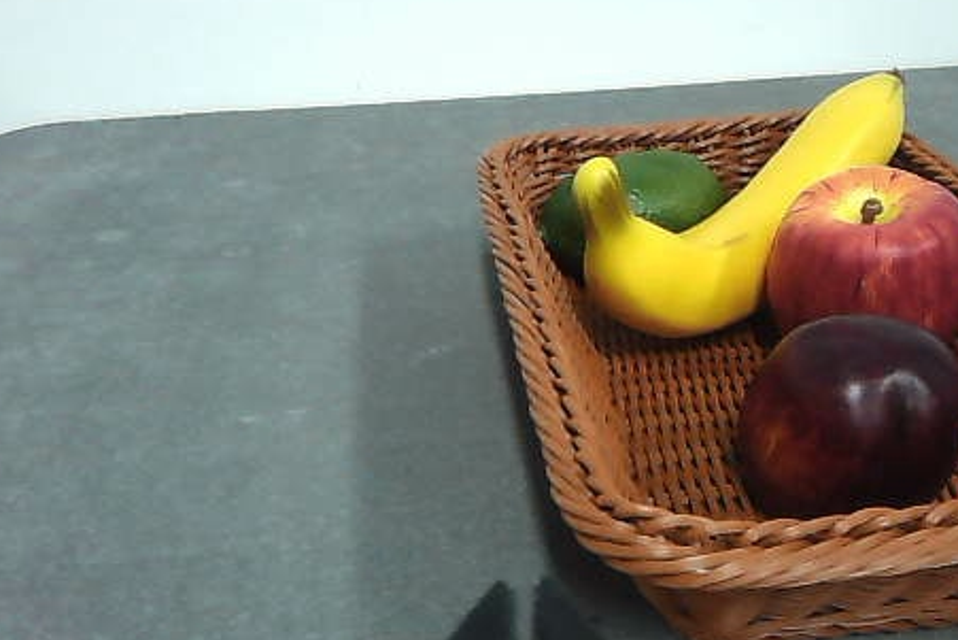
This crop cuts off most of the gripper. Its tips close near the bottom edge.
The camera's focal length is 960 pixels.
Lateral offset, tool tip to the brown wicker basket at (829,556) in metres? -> 0.065 meters to the right.
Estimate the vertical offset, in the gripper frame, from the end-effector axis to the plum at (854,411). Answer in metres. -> 0.029 meters down.
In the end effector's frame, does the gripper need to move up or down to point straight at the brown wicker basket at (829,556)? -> Down.
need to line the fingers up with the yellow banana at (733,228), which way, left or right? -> Right.
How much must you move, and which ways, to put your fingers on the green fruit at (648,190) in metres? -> 0.051 meters to the right, 0.003 meters up, 0.302 meters forward.
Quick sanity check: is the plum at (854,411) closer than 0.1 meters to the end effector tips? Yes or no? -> No.
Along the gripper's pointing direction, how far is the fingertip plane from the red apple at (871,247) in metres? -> 0.210 meters.
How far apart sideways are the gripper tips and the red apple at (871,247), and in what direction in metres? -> 0.114 meters to the right.
